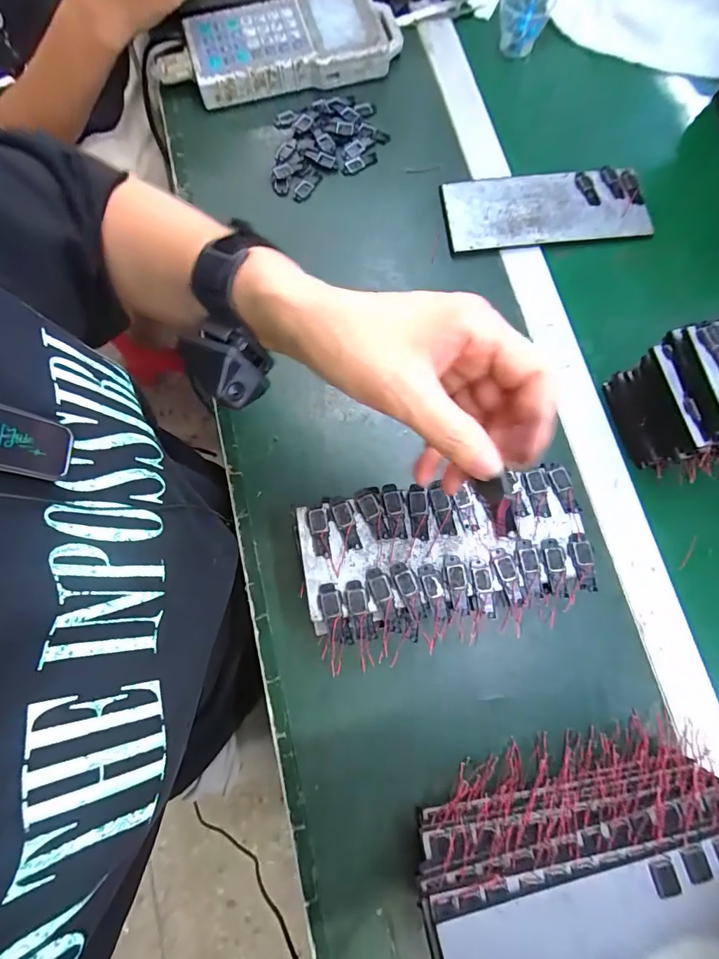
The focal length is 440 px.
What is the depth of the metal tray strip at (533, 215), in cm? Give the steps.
Opposite edges: (445, 221), (645, 201)
Physical size ≈ 20.0 cm
Size in the image = √((645 − 445)² + (221 − 201)²) = 201 px
Depth = focal length × physical size / size in the image = 440 × 20.0 / 201 = 43.8 cm
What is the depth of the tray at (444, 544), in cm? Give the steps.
Opposite edges: (302, 573), (588, 538)
Physical size ≈ 20.4 cm
Size in the image = √((588 − 302)² + (573 − 538)²) = 288 px
Depth = focal length × physical size / size in the image = 440 × 20.4 / 288 = 31.2 cm
